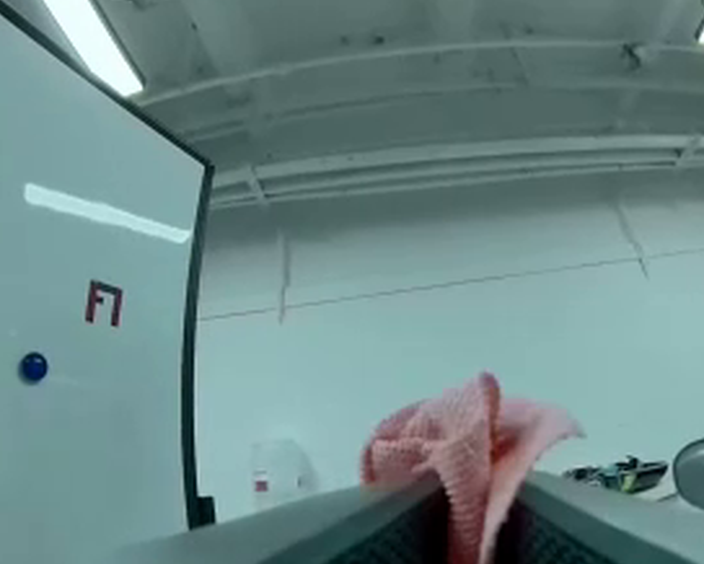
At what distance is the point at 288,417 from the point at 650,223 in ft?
9.447

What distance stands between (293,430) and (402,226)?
4.908 ft

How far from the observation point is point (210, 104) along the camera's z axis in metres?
2.829

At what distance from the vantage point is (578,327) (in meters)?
2.177

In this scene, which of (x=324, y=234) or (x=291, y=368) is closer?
(x=291, y=368)

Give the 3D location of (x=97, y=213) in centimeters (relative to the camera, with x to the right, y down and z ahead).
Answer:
(-37.9, -9.7, 55.3)

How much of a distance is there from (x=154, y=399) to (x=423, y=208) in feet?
7.898

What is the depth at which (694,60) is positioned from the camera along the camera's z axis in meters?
2.055

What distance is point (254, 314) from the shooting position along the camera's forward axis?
2.601 meters

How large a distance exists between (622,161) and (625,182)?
510 millimetres

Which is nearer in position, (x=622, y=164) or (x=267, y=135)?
(x=622, y=164)

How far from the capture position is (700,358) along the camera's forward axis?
1.915 m

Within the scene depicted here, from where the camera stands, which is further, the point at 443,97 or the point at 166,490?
the point at 443,97

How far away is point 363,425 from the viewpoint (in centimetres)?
219.5

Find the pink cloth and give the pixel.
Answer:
[462, 454]

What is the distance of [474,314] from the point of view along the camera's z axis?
92.06 inches

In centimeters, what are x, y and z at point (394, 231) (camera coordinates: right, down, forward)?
(28.8, -34.9, 268.1)

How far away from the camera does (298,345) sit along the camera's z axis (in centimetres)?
246.1
